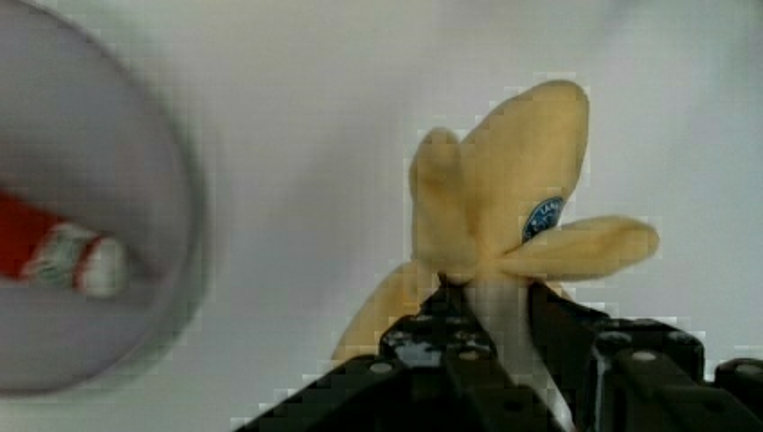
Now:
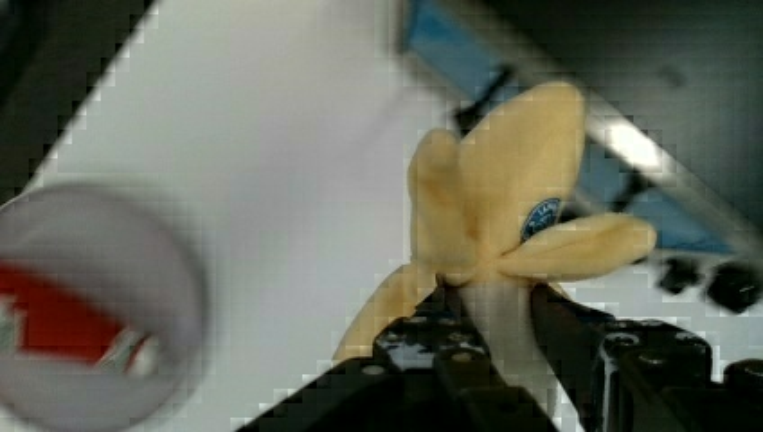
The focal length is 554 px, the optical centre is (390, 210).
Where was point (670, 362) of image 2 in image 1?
on the gripper
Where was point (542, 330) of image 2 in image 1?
on the gripper
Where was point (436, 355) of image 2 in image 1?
on the gripper
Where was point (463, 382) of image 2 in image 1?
on the gripper
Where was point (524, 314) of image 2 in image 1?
moved
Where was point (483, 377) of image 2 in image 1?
on the gripper
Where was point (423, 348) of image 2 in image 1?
on the gripper
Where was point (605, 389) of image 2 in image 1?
on the gripper
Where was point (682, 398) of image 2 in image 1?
on the gripper
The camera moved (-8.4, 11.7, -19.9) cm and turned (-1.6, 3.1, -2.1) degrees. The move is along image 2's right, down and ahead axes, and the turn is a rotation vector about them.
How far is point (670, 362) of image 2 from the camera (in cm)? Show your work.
Same point in image 1: it moves with the camera, so can't triangulate
Depth: about 11.1 cm
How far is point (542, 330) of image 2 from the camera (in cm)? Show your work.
Same point in image 1: it moves with the camera, so can't triangulate
Depth: about 15.4 cm
